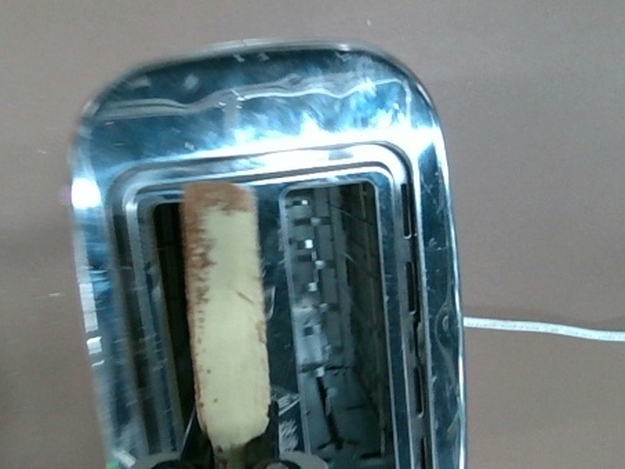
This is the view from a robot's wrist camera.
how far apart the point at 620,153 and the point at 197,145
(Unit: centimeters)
34.0 cm
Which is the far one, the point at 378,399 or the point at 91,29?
The point at 91,29
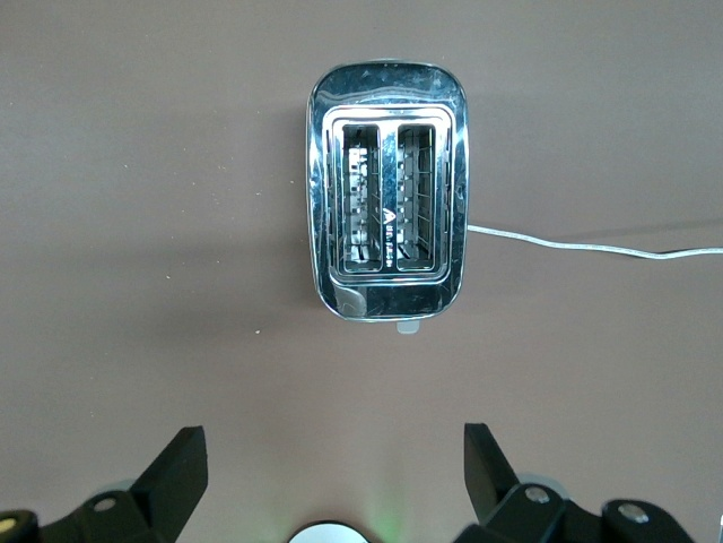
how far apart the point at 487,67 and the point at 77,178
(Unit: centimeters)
55.6 cm
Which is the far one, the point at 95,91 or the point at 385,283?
The point at 95,91
